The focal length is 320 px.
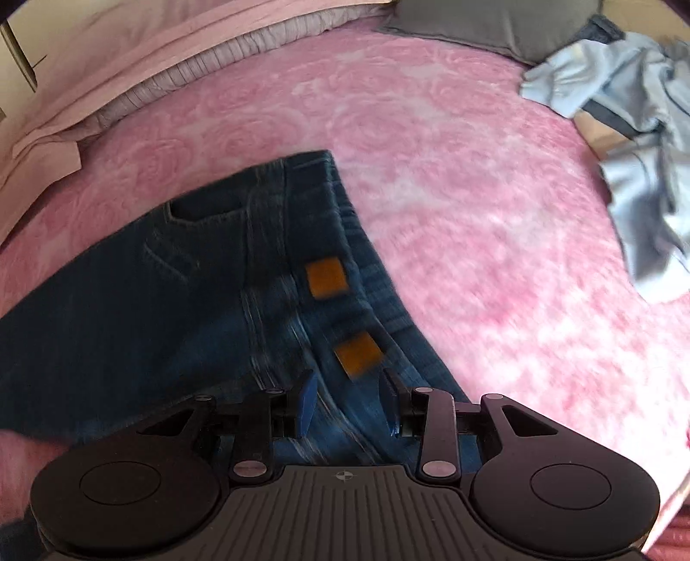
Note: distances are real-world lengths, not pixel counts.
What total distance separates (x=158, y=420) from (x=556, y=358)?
23.6cm

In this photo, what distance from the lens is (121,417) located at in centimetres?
18.7

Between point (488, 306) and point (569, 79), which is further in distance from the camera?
point (569, 79)

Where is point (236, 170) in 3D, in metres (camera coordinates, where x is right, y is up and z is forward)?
(-0.114, 0.143, 0.313)

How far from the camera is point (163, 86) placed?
412 millimetres

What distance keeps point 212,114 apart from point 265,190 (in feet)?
0.753

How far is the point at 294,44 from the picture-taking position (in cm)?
45.3

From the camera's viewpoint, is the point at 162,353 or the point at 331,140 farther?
the point at 331,140

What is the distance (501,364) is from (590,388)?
0.078m

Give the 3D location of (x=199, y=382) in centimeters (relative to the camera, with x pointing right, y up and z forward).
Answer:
(-9.6, -5.3, 19.7)

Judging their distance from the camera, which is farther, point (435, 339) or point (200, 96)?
point (200, 96)

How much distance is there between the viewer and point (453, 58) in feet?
1.262

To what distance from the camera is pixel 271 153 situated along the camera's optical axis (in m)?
0.317

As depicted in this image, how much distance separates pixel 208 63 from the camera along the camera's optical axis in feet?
1.378

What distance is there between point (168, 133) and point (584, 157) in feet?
1.821

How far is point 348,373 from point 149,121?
513 millimetres

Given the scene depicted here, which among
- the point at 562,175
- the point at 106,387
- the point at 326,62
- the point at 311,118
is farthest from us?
the point at 326,62

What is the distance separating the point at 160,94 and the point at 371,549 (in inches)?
25.98

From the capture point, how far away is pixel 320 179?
10.33 inches

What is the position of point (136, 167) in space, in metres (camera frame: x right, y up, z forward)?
(-0.284, 0.188, 0.350)

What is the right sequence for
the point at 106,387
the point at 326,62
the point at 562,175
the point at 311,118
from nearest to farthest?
the point at 106,387 < the point at 562,175 < the point at 311,118 < the point at 326,62

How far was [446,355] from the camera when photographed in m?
0.207

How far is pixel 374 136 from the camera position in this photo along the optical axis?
1.020ft
